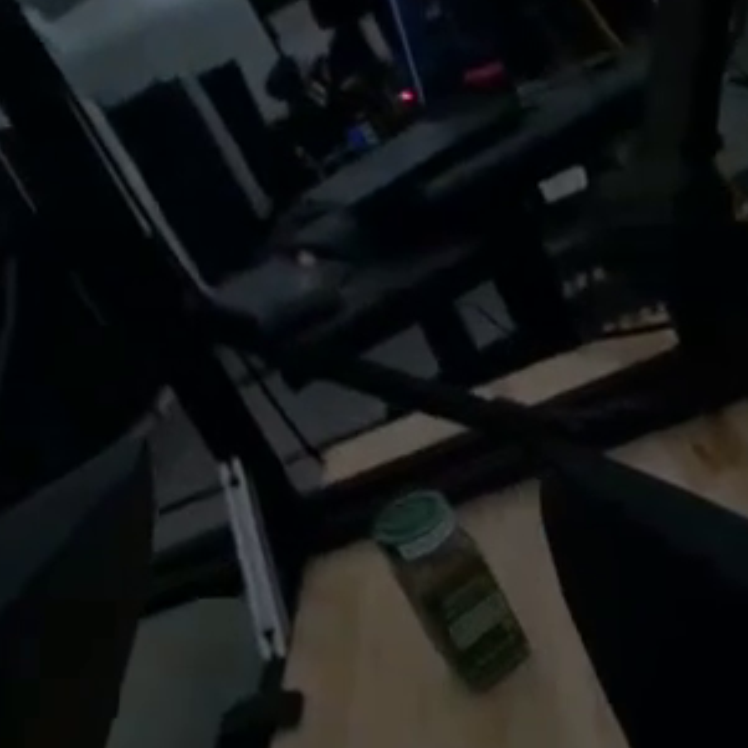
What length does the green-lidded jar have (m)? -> 0.114m.
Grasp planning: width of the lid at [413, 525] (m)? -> 0.040m.
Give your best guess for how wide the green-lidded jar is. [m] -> 0.044m.
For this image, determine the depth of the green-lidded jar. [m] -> 0.429m.
